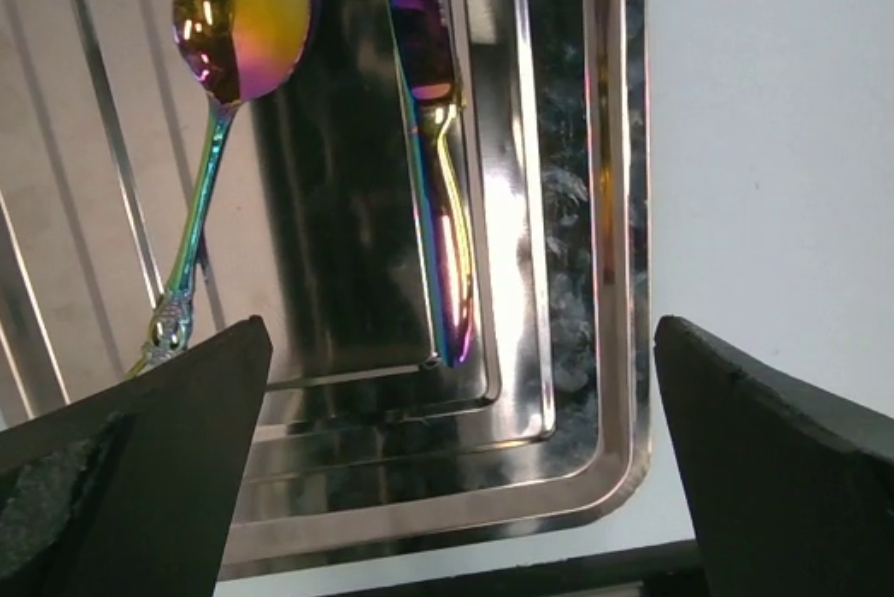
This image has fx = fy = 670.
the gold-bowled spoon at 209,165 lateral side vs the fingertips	left
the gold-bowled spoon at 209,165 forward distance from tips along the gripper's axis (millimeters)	100
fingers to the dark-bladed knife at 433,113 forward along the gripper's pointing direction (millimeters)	117
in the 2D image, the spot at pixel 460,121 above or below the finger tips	above
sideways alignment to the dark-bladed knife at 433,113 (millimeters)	left by 10
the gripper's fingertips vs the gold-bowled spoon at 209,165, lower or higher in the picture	lower
